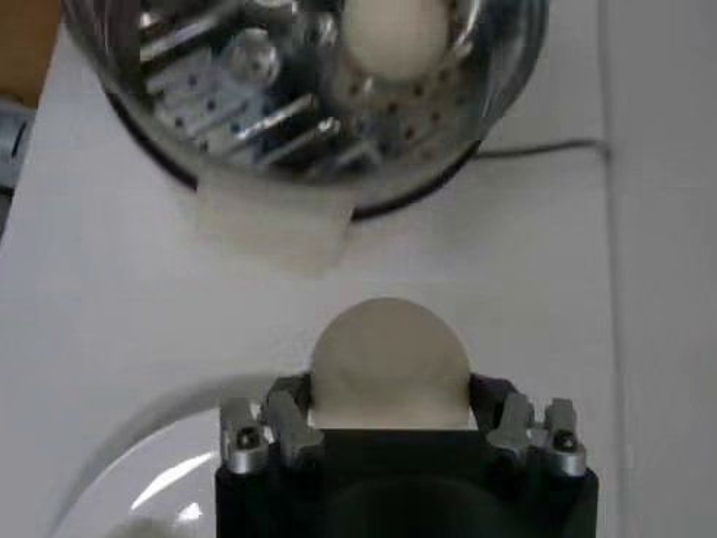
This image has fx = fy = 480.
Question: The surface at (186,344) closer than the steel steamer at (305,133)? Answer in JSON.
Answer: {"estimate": false}

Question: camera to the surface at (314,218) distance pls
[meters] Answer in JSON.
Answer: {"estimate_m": 0.26}

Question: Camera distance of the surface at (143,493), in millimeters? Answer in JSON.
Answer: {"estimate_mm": 389}

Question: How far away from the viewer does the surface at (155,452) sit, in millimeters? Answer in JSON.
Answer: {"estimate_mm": 390}

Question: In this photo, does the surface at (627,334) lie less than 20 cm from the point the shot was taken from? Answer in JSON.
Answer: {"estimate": false}

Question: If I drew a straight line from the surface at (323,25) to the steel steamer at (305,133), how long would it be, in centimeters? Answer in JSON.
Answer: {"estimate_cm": 9}

